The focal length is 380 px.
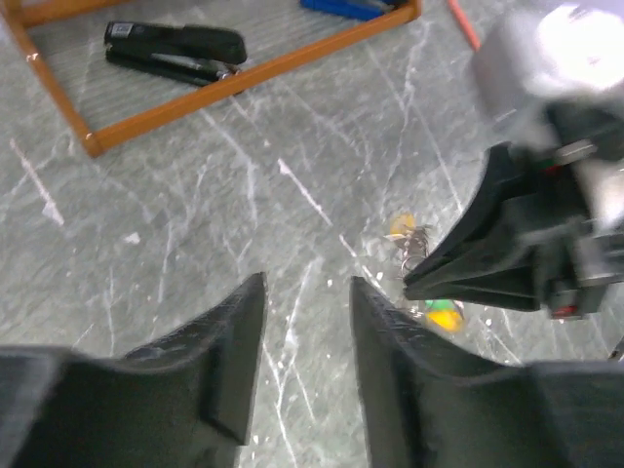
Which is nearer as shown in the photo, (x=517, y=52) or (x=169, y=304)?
(x=517, y=52)

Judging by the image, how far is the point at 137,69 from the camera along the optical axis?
0.429m

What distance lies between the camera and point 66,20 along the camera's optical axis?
1.411 ft

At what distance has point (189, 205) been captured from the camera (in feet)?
1.312

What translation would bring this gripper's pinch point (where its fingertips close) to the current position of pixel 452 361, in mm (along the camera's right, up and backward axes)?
(27, -7, 72)

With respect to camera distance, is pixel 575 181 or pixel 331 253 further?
pixel 331 253

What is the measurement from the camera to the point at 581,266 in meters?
0.145

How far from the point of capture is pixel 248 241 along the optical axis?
15.85 inches

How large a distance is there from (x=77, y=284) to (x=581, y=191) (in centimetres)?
38.3

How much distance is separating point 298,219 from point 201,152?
131 millimetres

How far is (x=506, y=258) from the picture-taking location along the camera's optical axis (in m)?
0.172

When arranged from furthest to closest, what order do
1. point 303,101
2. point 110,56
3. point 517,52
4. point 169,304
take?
point 303,101
point 110,56
point 169,304
point 517,52

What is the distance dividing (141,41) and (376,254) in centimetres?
34.1

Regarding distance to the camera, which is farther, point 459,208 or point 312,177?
point 459,208

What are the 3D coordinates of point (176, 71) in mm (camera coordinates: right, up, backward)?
(-153, 189, -434)

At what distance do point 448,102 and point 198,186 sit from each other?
1.222ft

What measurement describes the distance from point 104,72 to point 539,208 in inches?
17.98

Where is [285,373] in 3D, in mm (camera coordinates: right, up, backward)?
(-25, -132, -368)

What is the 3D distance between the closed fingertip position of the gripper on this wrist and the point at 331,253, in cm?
27.3

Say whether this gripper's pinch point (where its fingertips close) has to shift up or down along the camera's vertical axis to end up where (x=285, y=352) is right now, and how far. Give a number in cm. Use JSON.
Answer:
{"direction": "down", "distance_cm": 9.5}

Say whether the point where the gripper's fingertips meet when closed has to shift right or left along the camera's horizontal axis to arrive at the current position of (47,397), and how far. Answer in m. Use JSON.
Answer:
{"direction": "left", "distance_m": 0.035}

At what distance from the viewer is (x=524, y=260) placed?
0.577ft

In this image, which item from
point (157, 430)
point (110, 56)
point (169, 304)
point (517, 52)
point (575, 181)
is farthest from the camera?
point (110, 56)

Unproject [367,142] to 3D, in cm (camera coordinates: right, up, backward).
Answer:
(7.1, 11.9, -48.4)

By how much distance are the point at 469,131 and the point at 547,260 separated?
1.378 ft

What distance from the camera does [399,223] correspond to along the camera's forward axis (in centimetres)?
45.6

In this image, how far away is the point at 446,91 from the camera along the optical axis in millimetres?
551
